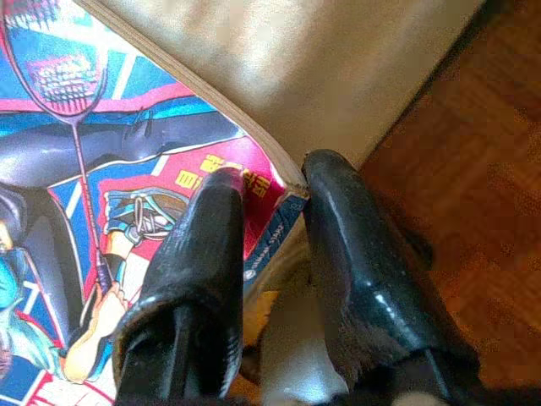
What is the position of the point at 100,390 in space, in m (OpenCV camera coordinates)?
(-0.063, 0.072, 0.128)

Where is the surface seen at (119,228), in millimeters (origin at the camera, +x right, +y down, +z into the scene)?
(-53, 10, 121)

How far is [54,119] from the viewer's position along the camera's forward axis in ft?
0.414

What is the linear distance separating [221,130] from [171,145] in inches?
0.75

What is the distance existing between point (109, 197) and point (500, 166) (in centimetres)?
74.1

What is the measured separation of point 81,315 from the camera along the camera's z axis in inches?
5.14

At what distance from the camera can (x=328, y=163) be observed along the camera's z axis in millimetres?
84

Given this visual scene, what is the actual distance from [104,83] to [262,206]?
0.071m

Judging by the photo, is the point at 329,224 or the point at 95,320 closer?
the point at 329,224

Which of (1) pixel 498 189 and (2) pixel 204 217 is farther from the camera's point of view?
(1) pixel 498 189

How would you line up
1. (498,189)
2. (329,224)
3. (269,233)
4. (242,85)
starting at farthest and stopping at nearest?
(498,189) → (242,85) → (269,233) → (329,224)

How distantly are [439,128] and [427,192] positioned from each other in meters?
0.130

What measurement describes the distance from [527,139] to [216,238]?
770 millimetres

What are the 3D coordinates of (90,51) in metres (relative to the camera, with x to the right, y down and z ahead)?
(-0.061, -0.051, 0.115)

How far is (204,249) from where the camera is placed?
6.2 cm

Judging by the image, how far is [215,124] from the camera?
0.107 meters

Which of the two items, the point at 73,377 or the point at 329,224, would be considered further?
the point at 73,377

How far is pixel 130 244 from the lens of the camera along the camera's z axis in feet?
0.387

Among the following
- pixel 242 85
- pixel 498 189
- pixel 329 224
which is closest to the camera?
pixel 329 224

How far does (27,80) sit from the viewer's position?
126mm

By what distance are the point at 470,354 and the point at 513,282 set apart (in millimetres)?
798

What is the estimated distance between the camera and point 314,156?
0.090 metres

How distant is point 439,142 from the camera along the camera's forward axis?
668 mm
